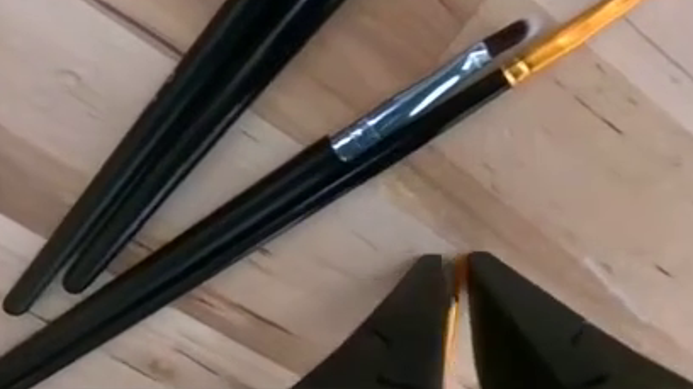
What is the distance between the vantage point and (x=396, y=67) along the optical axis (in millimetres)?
93

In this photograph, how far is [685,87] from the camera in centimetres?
9.1

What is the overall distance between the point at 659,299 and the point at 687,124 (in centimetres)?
3.8

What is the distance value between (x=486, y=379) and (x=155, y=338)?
69 millimetres

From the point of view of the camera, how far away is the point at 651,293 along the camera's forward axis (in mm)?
109

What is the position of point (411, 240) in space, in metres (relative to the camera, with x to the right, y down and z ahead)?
(0.013, 0.009, 0.106)

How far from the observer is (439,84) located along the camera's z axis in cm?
9.1

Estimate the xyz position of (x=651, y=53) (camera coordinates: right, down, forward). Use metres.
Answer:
(0.053, -0.025, 0.090)

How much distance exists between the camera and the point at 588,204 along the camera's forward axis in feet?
0.333

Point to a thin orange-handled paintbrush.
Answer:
(450, 318)

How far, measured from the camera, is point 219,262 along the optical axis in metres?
0.107

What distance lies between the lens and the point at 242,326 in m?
0.117

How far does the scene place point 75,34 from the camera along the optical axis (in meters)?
0.095

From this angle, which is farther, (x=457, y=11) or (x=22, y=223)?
(x=22, y=223)

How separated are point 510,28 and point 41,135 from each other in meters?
0.083

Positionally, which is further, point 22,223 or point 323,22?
point 22,223

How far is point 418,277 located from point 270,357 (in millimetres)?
44
